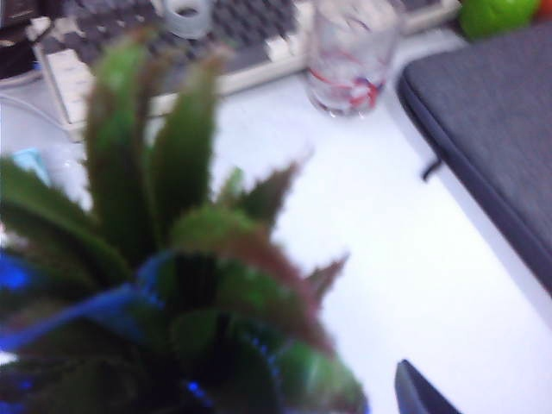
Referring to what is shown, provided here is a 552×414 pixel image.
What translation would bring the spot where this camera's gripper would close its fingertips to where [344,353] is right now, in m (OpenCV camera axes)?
(0.048, 0.054, 0.153)

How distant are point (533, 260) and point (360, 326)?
0.135 metres

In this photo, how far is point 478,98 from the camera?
13.89 inches

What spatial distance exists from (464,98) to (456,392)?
0.247 m

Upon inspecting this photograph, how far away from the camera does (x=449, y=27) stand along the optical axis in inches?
17.84

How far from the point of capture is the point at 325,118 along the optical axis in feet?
1.211

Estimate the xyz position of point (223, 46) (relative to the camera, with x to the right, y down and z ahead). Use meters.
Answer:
(-0.056, -0.151, 0.367)

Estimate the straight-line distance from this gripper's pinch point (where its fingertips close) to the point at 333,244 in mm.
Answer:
203

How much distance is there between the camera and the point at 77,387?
0.273 ft

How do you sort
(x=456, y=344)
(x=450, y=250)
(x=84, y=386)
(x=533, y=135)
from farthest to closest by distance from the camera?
(x=533, y=135) → (x=450, y=250) → (x=456, y=344) → (x=84, y=386)

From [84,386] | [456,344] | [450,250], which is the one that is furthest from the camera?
[450,250]

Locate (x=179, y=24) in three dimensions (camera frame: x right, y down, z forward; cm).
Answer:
(-9.5, -16.8, 36.0)

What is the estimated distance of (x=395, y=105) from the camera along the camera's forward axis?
15.08 inches

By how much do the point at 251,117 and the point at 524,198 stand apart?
0.773 ft

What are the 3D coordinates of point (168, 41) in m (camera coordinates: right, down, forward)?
(-0.105, -0.153, 0.361)

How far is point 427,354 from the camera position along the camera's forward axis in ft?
0.820

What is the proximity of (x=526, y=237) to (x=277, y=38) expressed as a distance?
276 millimetres

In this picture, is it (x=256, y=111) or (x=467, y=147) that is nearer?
(x=467, y=147)

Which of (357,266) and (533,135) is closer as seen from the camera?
(357,266)

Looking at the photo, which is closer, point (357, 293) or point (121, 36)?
point (357, 293)

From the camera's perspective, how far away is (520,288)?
27.9 cm

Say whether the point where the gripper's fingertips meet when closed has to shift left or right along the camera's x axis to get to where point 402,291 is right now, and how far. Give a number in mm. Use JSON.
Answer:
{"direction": "right", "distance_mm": 92}

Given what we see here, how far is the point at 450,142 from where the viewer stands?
13.13 inches

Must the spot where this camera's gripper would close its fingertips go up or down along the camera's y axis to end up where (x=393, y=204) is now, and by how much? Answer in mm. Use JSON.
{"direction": "up", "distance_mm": 41}

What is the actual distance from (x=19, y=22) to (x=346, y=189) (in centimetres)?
34.1

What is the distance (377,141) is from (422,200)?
0.070 m

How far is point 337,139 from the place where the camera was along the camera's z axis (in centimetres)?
35.5
